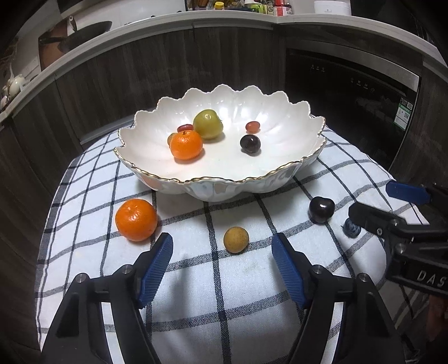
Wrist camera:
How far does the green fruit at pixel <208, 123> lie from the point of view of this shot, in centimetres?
24.2 cm
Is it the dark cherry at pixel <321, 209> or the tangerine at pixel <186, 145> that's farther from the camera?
the tangerine
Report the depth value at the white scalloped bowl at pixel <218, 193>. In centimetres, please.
13.4 cm
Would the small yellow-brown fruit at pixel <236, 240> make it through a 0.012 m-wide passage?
no
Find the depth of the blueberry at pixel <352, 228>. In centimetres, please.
13.3 cm
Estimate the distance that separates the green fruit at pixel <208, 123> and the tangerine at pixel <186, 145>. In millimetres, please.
54 mm
